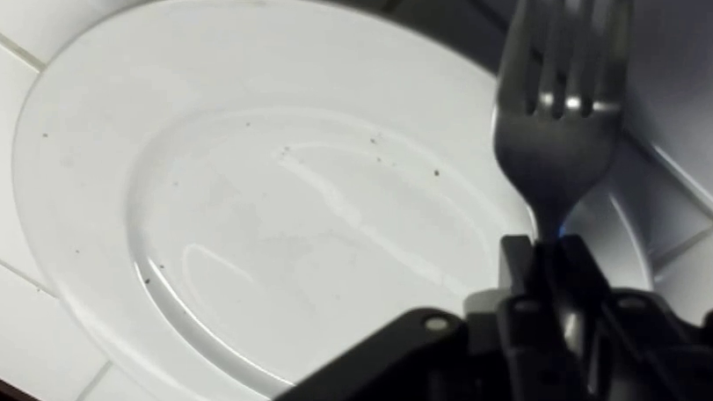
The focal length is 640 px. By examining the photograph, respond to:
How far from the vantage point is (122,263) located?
23.7 cm

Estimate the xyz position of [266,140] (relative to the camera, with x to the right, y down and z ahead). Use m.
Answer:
(-0.026, -0.018, 0.193)

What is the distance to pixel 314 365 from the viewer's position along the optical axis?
25.2 cm

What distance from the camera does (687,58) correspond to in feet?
0.50

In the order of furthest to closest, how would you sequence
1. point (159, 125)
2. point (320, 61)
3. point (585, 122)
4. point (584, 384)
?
1. point (159, 125)
2. point (320, 61)
3. point (585, 122)
4. point (584, 384)

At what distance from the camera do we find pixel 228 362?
26.0 centimetres

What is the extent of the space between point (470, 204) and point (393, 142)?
2.9cm

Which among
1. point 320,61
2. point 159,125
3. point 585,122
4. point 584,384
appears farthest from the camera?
point 159,125

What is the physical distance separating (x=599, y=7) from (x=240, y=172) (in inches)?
4.52

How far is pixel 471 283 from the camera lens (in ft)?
0.67

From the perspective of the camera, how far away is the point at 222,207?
0.707ft

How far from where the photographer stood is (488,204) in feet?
0.59

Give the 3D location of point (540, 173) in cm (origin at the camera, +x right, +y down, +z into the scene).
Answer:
(4.2, -0.6, 14.3)

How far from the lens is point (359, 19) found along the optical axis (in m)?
0.15

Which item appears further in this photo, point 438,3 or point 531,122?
point 438,3

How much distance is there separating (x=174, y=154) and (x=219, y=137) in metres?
0.02

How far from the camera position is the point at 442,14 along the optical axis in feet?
0.55

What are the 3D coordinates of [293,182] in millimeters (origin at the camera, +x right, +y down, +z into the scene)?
(-19, -6, 201)

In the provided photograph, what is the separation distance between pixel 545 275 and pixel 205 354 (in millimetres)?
159

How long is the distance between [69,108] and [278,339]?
11.0 centimetres

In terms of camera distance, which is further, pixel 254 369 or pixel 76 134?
pixel 254 369

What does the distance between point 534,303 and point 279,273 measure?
0.12 metres

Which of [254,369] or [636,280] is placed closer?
[636,280]
